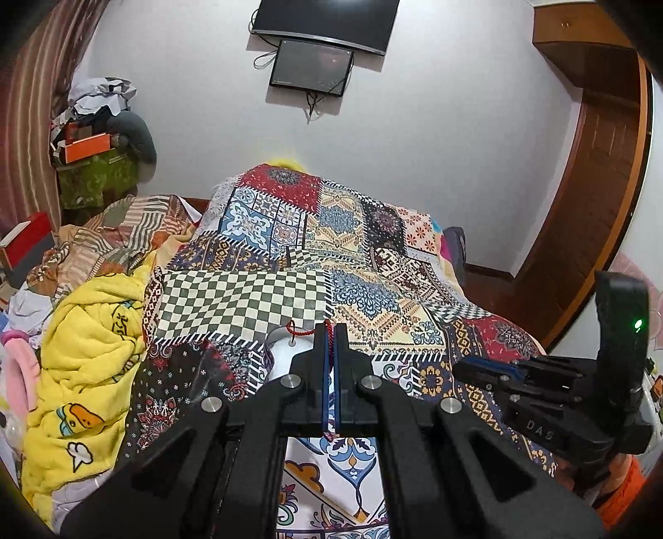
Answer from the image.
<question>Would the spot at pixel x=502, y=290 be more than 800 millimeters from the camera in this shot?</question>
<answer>Yes.</answer>
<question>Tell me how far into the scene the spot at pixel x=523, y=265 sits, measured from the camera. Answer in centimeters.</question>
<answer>Roughly 179.1 centimeters.</answer>
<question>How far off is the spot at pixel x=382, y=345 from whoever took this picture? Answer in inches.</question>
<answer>Roughly 12.3 inches.</answer>
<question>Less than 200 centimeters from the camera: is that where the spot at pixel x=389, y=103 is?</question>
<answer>Yes.</answer>
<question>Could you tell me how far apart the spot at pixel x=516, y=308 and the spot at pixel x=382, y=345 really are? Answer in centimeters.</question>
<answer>Roughly 202.1 centimeters.</answer>
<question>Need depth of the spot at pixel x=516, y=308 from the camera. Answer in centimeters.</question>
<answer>Roughly 169.1 centimeters.</answer>
